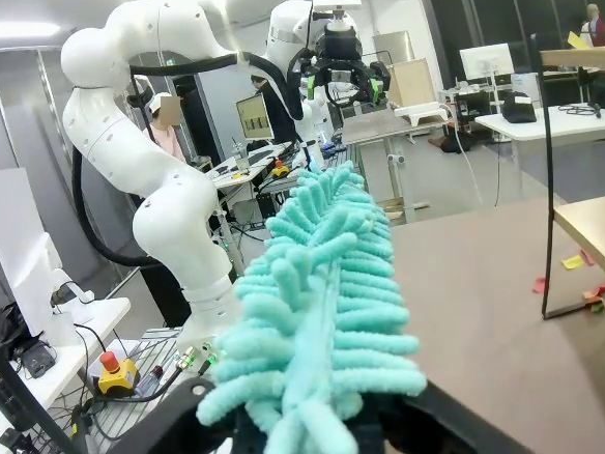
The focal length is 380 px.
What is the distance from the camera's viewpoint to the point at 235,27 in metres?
4.986

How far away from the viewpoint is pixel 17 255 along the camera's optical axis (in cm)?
69.0

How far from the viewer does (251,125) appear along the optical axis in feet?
10.605

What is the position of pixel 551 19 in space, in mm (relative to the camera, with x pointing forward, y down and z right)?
(4540, -3485, 4189)

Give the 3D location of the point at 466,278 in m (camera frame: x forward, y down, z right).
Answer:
(0.577, 0.085, 0.273)

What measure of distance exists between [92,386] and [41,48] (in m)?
4.007

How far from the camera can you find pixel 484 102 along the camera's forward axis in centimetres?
475.2

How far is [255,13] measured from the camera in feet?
15.484

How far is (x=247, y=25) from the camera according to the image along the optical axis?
5.015 meters

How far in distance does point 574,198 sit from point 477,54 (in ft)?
8.522

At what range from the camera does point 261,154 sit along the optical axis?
2.845m

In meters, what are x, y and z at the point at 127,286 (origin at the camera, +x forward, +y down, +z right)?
(3.594, 0.623, -1.830)

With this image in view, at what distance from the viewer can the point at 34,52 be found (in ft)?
9.692

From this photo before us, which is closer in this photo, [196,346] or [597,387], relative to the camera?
[597,387]

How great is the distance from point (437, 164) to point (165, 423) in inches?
171.85

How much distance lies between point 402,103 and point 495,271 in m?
1.764

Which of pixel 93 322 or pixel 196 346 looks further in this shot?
pixel 93 322

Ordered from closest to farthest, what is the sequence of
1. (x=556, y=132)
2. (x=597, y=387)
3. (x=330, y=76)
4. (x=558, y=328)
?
(x=597, y=387) → (x=558, y=328) → (x=330, y=76) → (x=556, y=132)

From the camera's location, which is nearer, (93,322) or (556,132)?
(93,322)

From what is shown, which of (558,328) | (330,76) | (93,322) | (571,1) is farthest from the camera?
(571,1)

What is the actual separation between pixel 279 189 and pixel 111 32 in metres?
1.516

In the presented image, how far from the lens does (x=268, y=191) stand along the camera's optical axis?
2.082m

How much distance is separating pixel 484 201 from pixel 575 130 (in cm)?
169.0
